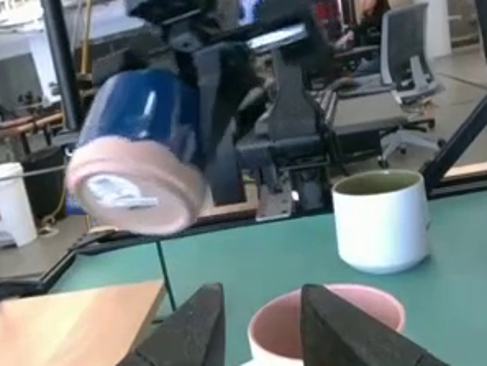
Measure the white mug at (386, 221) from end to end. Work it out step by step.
Physical size ≈ 9.5 cm
Edges: (335, 224), (427, 220)
Apparent size = √((427 - 335)² + (224 - 220)²) = 92 px
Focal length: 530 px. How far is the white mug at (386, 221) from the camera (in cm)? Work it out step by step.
Depth = focal length · physical size / apparent size = 530 · 9.5 / 92 = 54.7 cm
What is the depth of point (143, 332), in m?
0.467
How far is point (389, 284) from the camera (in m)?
0.530
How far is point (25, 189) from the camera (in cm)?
426.2
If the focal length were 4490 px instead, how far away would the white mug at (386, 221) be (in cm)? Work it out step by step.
Depth = focal length · physical size / apparent size = 4490 · 9.5 / 92 = 463.6 cm
